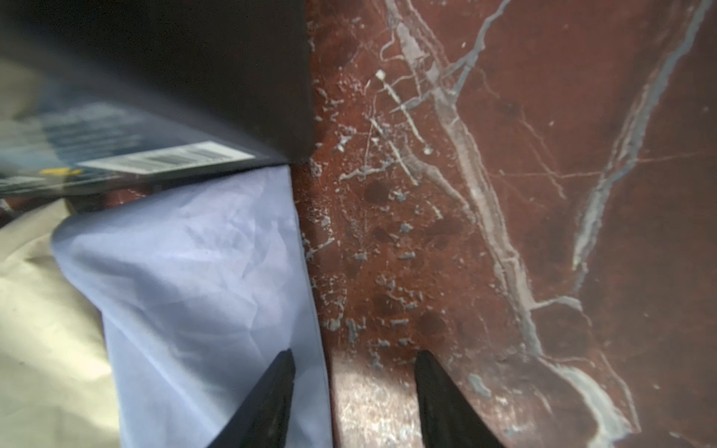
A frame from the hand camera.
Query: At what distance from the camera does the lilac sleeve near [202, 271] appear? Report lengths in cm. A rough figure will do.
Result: Approximately 9 cm.
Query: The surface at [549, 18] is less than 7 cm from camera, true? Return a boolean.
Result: False
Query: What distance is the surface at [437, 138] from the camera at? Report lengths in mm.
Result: I'd say 97 mm.
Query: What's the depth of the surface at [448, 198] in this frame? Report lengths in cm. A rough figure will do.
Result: 10 cm, roughly.
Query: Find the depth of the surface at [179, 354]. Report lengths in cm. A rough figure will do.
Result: About 9 cm.
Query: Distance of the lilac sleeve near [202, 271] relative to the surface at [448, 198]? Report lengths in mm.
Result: approx 93 mm
